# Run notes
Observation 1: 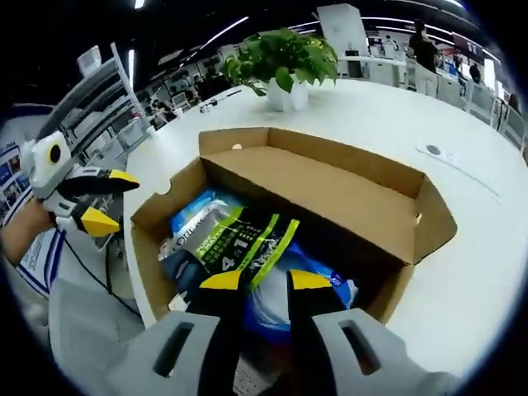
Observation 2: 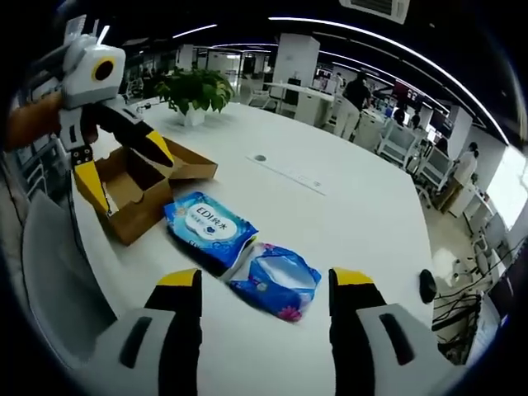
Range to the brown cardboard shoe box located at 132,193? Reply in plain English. 38.1 centimeters from the camera.
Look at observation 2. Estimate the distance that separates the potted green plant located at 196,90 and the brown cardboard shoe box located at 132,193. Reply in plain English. Roughly 50.5 centimeters in a straight line.
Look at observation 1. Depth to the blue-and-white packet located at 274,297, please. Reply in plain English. Looks like 12.0 centimeters.
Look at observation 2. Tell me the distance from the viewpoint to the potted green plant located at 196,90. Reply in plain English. It's about 61.4 centimeters away.
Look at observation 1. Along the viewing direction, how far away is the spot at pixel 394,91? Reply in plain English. The spot at pixel 394,91 sits about 49.5 centimeters away.
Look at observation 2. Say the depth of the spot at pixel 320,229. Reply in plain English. About 39.2 centimeters.
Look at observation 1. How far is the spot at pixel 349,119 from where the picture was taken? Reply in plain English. Roughly 39.3 centimeters from the viewpoint.
